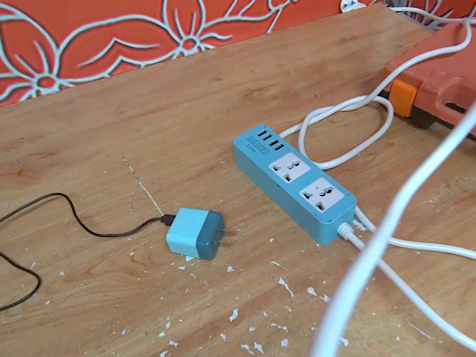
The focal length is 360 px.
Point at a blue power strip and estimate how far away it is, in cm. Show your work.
Pixel: (283, 172)
Endpoints: (274, 200), (311, 162)
Apparent span = √((311 - 274)² + (200 - 162)²) = 53 px
Actual span ≈ 5.6 cm
Distance from the camera = focal length · actual span / apparent span = 360 · 5.6 / 53 = 38.0 cm
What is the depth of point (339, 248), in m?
0.358
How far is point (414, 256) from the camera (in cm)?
35.1
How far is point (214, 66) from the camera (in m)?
0.587
